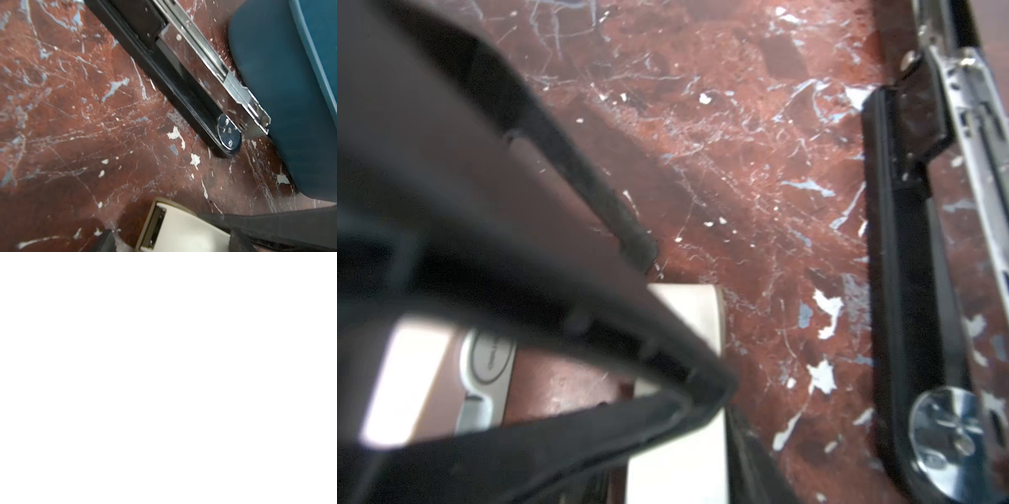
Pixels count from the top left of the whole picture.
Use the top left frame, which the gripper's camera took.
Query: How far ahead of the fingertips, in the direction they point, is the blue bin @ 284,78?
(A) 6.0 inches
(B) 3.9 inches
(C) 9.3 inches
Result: B
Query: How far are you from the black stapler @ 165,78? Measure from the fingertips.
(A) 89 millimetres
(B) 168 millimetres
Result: A
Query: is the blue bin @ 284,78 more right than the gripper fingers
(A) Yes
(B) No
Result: A
